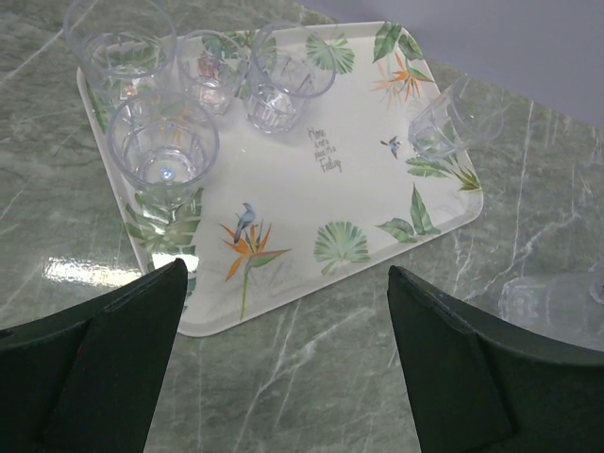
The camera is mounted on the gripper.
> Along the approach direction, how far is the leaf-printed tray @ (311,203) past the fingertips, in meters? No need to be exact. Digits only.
0.21
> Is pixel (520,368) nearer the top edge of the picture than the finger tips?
no
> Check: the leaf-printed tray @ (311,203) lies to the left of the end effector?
no
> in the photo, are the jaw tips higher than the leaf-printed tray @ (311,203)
no
